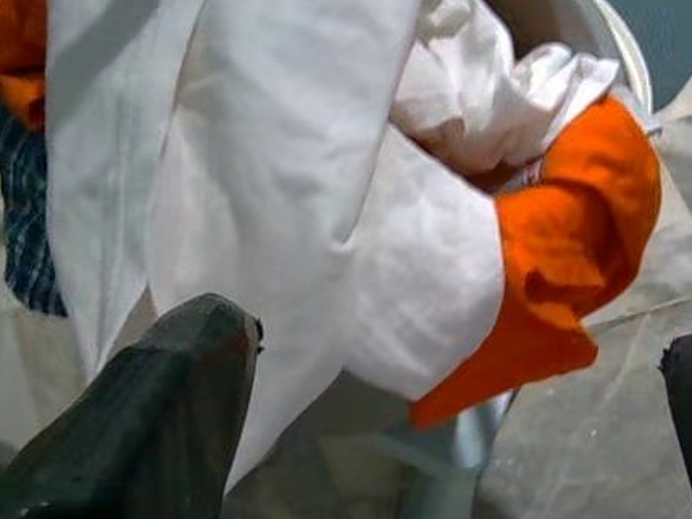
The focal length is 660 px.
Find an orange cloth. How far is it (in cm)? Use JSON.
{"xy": [575, 229], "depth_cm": 30.0}
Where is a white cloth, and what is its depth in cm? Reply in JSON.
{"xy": [252, 178], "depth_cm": 25.8}
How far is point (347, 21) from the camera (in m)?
0.280
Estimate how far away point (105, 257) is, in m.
0.254
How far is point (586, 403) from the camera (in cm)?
89.8
